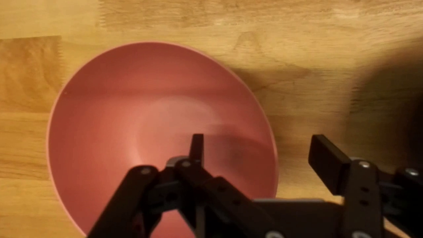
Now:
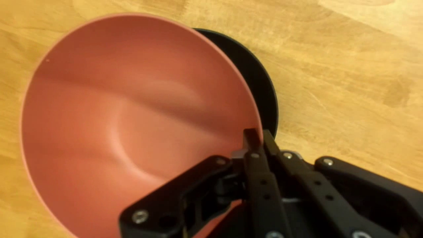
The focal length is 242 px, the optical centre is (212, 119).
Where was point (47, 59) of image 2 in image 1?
moved
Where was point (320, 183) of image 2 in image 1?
on the gripper
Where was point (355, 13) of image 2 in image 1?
out of view
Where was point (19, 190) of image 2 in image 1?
out of view
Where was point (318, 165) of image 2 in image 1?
on the gripper
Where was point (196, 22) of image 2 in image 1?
out of view
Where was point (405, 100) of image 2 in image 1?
out of view
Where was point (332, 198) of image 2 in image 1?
on the gripper
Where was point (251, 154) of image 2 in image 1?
on the gripper
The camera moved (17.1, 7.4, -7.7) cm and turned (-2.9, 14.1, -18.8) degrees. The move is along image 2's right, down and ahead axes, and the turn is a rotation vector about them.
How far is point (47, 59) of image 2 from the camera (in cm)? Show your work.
In image 1: it moved, so can't triangulate
Estimated depth ≈ 15.3 cm
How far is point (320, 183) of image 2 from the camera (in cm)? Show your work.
In image 1: it moves with the camera, so can't triangulate
Estimated depth ≈ 9.6 cm
